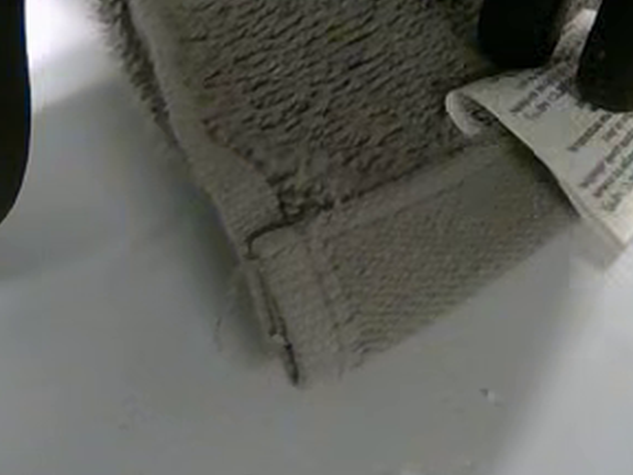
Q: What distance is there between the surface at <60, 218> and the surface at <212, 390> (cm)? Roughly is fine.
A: 4 centimeters
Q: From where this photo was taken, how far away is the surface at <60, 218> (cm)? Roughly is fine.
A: 13 centimeters.
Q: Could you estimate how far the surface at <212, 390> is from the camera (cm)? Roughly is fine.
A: Maybe 12 centimeters.
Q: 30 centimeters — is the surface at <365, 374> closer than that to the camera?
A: Yes
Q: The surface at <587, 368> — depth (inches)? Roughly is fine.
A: Around 5 inches.
